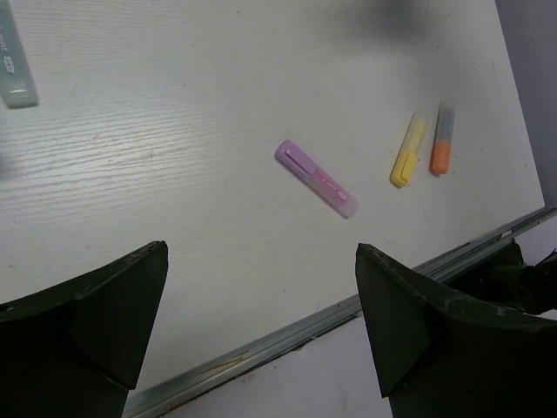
- the purple highlighter at (289, 154) range from camera (cm): 36.3
- fingertips to the yellow highlighter at (406, 157) (cm): 35.9
- the purple highlighter at (289, 154) side relative to gripper (left/right): right
